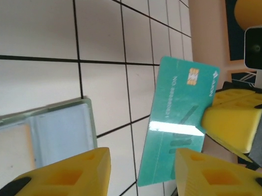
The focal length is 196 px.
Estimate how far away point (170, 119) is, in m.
0.128
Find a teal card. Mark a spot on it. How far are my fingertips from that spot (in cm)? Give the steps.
Where the fingertips would meet: at (142, 156), depth: about 9.4 cm
Teal card: at (178, 119), depth: about 13.1 cm
Ahead = object depth - fingertip depth = 13.1 - 9.4 = 3.7 cm
Right of the fingertips: about 2.4 cm
Down from the fingertips: about -1.2 cm
Straight-line distance = sqrt(ahead^2 + right^2 + down^2) = sqrt(3.7^2 + 2.4^2 + (-1.2)^2) = 4.6 cm
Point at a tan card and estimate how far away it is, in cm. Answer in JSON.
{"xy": [5, 151], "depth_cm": 16.1}
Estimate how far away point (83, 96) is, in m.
0.243
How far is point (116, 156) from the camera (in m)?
0.288
